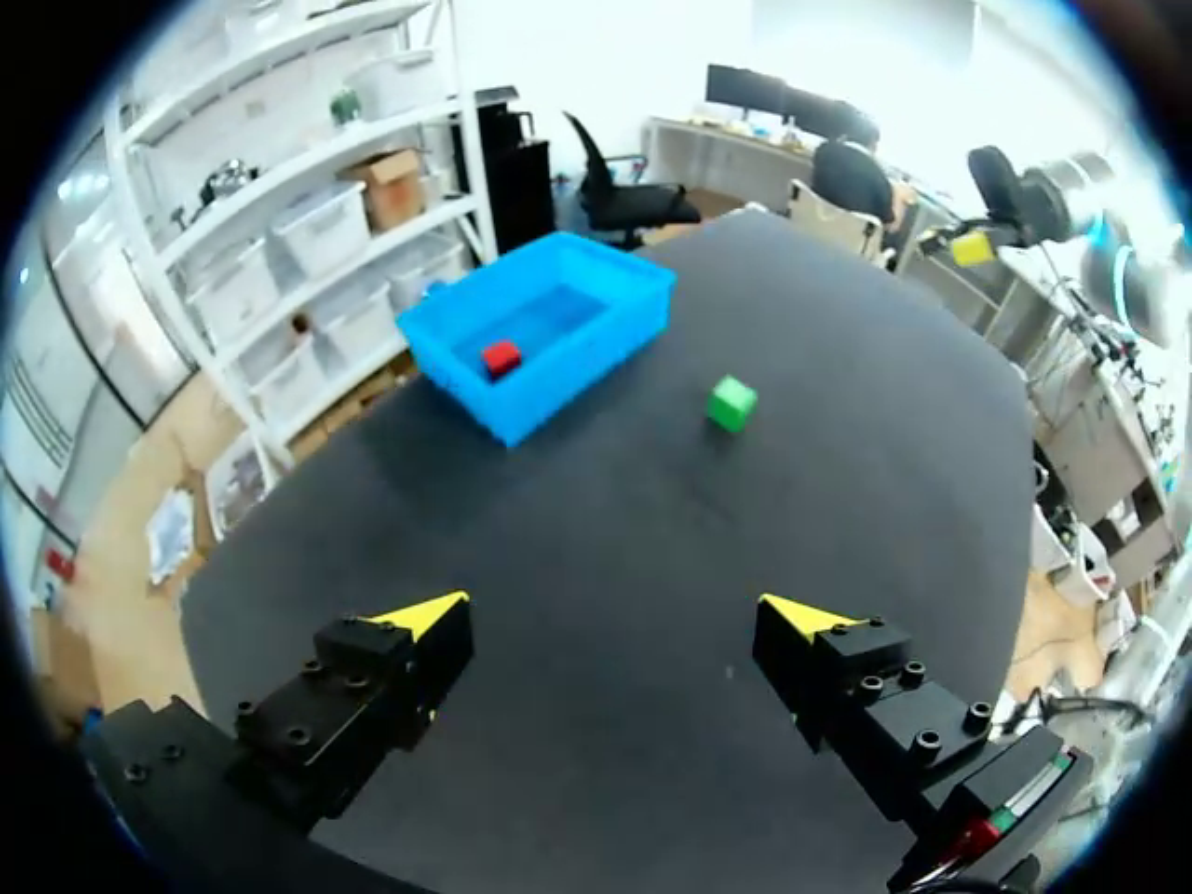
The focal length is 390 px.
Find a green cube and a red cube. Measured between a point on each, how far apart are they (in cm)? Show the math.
Green cube: pixel (731, 401), depth ~ 31.7 cm
Red cube: pixel (503, 358), depth ~ 34.1 cm
Offset across the image ~ 20.3 cm
Depth offset = 34.1 - 31.7 = 2.4 cm
Total distance = sqrt(offset across the image**2 + depth offset**2) = sqrt(20.3**2 + 2.4**2) = 20.4 cm
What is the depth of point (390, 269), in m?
1.243
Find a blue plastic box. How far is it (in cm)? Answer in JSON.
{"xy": [578, 302], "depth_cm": 43.8}
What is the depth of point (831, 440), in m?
0.334
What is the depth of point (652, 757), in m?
0.191
